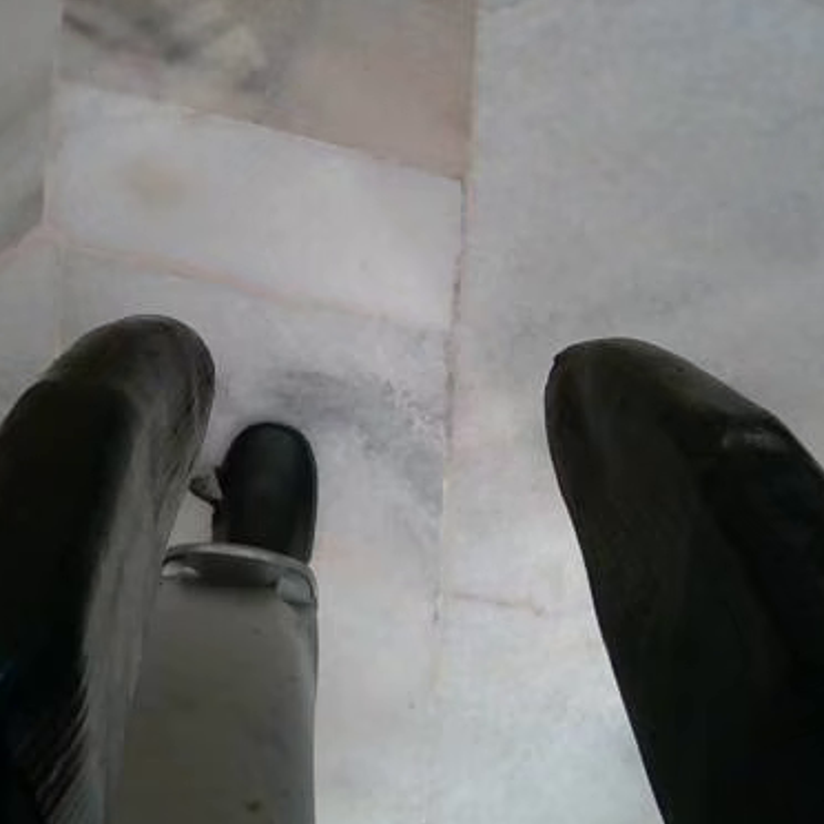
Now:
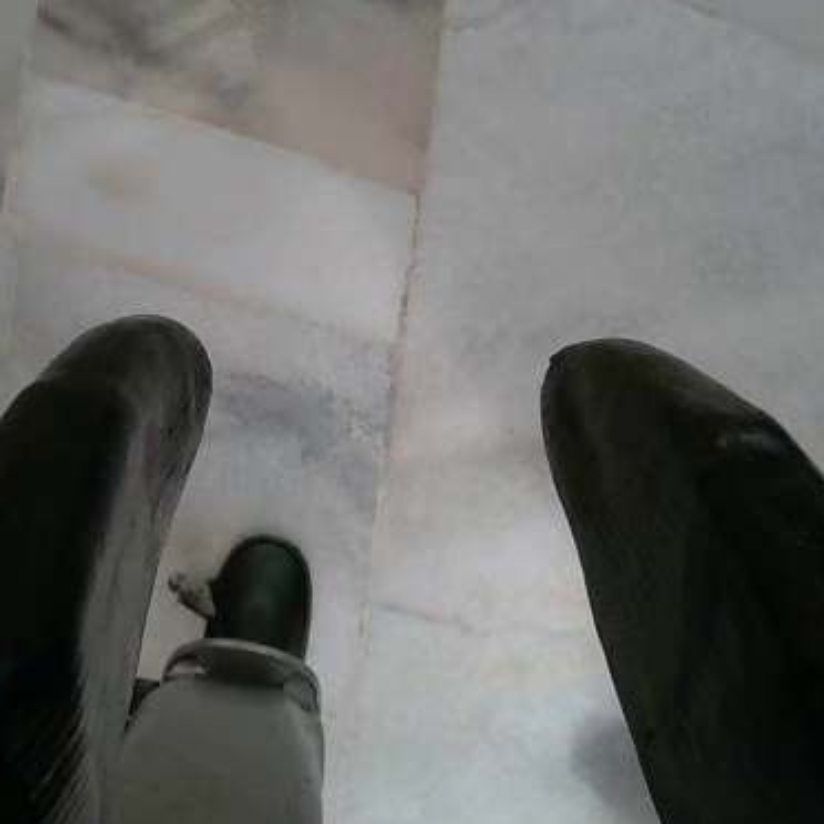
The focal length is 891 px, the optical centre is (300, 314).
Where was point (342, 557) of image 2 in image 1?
[411, 548]
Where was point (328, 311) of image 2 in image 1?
[381, 303]
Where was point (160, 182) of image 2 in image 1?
[202, 184]
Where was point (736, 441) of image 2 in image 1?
on the gripper
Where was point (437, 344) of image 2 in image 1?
[492, 330]
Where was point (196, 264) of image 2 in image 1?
[244, 265]
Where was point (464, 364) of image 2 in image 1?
[520, 348]
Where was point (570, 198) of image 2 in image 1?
[616, 174]
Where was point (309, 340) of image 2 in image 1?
[363, 334]
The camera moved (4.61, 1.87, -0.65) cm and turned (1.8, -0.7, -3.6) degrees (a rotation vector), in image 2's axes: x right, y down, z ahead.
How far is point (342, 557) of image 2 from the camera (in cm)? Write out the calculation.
In image 1: (411, 548)
Lens distortion: small
Corrected for the turn = (411, 548) rotated by (-1.8, 0.7, 3.6) degrees = (407, 585)
Disparity in x = 407 - 342 = 65 px
Pixels from centre = 407 - 300 = 107 px
Depth = (focal length × move right - pixels from centre × move ahead) / disparity = (891 × 4.61 - 107 × (-0.65)) / 65 = (4107.51 - (-69.55)) / 65 = 4177.06 / 65 = 64.3 cm
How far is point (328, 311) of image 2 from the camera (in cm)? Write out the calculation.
In image 1: (381, 303)
Lens distortion: small
Corrected for the turn = (381, 303) rotated by (-1.8, 0.7, 3.6) degrees = (392, 336)
Disparity in x = 392 - 328 = 64 px
Pixels from centre = 392 - 300 = 92 px
Depth = (focal length × move right - pixels from centre × move ahead) / disparity = (891 × 4.61 - 92 × (-0.65)) / 64 = (4107.51 - (-59.8)) / 64 = 4167.31 / 64 = 65.1 cm
